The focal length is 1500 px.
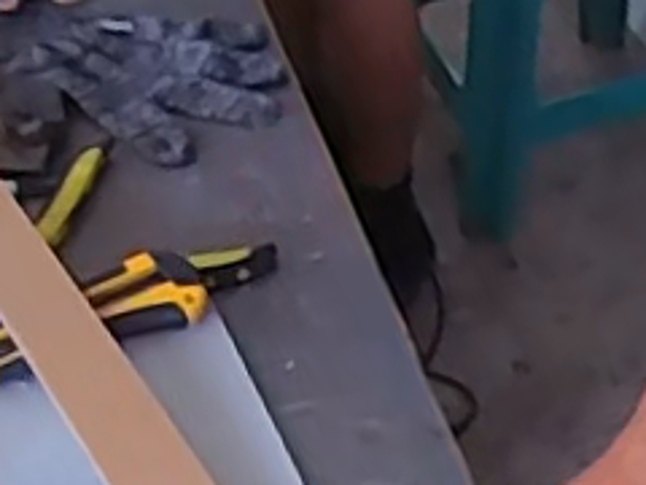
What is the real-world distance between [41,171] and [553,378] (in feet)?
3.311

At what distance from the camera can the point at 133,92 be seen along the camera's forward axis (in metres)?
0.870

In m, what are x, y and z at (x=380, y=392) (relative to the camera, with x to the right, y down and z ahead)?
(0.027, 0.069, 0.695)

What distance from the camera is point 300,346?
0.722 metres

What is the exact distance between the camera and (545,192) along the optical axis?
196.0 centimetres

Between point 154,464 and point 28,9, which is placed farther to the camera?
point 28,9

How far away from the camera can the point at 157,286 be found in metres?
0.719

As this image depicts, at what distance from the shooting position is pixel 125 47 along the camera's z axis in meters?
0.906

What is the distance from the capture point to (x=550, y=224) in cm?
193.5

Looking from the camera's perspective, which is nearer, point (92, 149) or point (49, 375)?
point (49, 375)

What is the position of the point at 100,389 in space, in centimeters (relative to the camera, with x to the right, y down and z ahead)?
(-9.9, 6.6, 66.5)

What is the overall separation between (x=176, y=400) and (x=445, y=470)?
12.4 cm

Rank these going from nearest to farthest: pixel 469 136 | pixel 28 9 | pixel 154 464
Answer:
pixel 154 464
pixel 28 9
pixel 469 136

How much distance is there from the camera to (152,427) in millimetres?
655

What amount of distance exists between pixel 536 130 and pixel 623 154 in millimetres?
118

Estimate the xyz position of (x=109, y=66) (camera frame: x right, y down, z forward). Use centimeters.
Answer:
(-12.8, -10.6, 89.1)

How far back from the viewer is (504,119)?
1910mm

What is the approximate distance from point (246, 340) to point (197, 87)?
0.208m

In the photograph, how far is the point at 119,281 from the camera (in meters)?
0.716

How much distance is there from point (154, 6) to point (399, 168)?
88.1cm

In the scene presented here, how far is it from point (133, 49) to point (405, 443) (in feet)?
1.133

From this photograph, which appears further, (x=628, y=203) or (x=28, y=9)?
(x=628, y=203)

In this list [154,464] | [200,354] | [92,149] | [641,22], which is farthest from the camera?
[641,22]
